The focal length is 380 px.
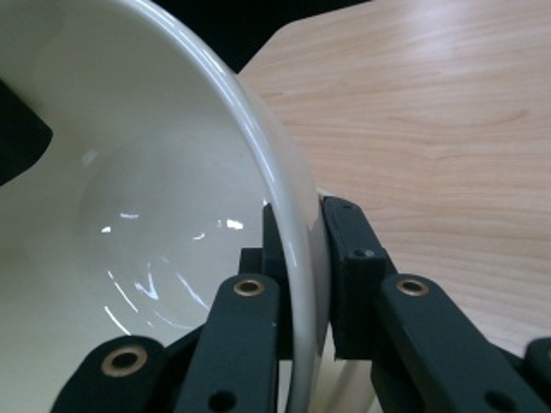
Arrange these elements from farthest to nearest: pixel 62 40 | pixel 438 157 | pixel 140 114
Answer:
1. pixel 438 157
2. pixel 140 114
3. pixel 62 40

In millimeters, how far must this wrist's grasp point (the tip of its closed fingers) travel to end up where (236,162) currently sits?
55

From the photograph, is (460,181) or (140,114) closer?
(140,114)

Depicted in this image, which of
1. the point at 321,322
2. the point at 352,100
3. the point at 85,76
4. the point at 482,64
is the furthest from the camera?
the point at 352,100

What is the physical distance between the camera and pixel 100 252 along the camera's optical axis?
0.18 m

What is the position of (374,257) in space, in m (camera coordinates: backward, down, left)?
(-0.074, 0.010, -0.020)

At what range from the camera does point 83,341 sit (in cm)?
17.4

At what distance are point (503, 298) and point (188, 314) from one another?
0.15 m

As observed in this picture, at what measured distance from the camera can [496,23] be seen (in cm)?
32.8

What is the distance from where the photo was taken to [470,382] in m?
0.05

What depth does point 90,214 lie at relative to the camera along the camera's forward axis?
0.591ft

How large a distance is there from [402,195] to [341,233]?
180 mm

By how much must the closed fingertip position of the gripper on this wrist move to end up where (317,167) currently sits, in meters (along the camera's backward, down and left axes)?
(-0.200, -0.039, -0.026)

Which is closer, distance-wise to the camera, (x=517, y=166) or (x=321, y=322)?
(x=321, y=322)

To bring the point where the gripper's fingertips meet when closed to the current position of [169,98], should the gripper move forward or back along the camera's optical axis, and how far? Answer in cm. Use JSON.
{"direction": "forward", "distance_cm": 3.4}

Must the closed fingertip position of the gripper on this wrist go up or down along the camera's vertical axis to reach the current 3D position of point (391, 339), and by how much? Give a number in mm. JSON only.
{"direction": "down", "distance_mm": 18}

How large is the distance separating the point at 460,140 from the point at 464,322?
228mm

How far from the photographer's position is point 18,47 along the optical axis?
0.12m

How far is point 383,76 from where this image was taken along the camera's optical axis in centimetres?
35.8

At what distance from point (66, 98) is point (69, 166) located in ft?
0.12

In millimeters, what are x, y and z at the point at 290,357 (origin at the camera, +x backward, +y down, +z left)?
(-76, 31, -3)

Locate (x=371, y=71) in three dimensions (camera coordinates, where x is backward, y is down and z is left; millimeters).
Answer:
(-375, -136, -96)

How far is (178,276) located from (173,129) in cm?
6.7

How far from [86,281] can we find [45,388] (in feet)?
0.16

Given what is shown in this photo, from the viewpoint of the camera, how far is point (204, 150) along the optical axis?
161 mm

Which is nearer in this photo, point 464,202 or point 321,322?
point 321,322

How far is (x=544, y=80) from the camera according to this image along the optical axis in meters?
0.26
